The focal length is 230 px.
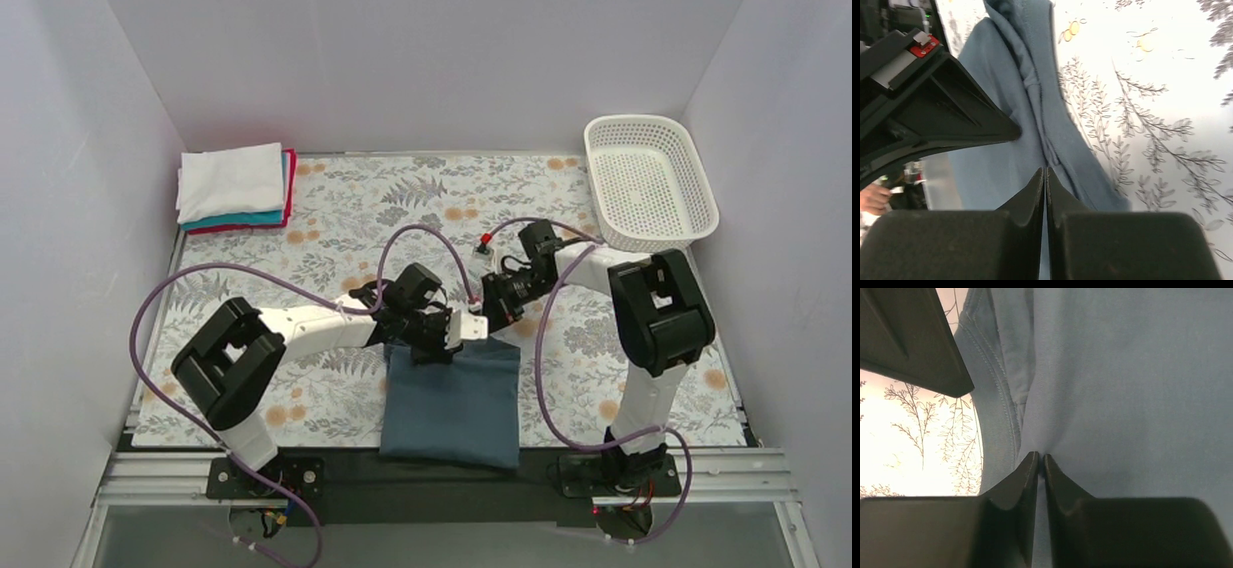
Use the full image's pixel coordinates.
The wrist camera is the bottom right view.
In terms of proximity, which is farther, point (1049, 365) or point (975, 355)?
point (975, 355)

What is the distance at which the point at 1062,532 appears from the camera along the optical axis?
0.165 ft

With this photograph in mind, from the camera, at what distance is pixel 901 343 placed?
97mm

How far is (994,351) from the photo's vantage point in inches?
6.58

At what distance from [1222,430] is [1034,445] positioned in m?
0.128

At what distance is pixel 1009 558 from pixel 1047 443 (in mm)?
92

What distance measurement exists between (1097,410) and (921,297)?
11.3cm

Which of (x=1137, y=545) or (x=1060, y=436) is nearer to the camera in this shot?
(x=1137, y=545)

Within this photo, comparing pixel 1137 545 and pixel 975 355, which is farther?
pixel 975 355

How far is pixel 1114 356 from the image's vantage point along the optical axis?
0.150 m

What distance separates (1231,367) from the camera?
14.9 centimetres

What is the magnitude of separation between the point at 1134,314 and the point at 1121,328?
0.012 meters

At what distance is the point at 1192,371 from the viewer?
150 mm

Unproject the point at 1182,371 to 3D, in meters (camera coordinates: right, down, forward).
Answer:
(0.094, -0.039, 0.150)

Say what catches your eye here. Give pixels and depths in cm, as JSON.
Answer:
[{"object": "blue cloth", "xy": [1122, 393], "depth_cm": 15.1}]

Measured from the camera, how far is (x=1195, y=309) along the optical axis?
14.8 centimetres

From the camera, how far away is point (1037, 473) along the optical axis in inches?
5.29

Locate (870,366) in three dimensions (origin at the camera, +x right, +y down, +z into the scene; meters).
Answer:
(-0.071, -0.027, 0.094)
